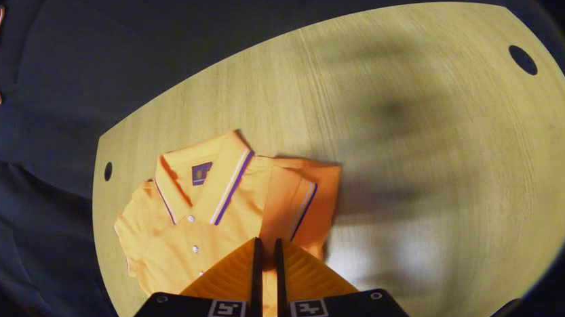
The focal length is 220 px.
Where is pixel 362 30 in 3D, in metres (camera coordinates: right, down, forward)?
(0.100, -0.172, 0.205)

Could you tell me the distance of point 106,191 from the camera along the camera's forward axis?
40.7cm

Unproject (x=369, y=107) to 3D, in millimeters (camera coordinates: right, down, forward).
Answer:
(84, -54, 189)

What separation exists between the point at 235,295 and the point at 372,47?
268mm

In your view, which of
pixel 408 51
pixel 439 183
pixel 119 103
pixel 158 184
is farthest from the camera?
pixel 119 103

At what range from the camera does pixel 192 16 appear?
7.17 inches

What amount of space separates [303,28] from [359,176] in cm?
22.4

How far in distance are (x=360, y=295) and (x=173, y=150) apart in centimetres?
31.5

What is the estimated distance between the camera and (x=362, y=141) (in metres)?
0.187

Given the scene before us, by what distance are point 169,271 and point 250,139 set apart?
248 millimetres

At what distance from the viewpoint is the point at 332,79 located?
211mm

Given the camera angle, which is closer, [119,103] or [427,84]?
[427,84]

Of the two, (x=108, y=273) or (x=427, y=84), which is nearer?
(x=427, y=84)

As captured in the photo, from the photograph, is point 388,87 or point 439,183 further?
point 388,87

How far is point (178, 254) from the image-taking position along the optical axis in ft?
0.809

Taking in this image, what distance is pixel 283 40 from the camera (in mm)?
249

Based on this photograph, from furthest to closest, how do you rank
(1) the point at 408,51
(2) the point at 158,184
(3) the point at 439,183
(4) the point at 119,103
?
(4) the point at 119,103, (2) the point at 158,184, (1) the point at 408,51, (3) the point at 439,183

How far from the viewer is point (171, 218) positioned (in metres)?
0.267

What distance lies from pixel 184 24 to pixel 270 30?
0.112 m

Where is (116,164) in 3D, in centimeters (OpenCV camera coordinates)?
(-38.6, 2.2, 40.1)

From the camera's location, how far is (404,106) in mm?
175

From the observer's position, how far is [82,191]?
0.584 m

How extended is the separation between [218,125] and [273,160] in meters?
0.099
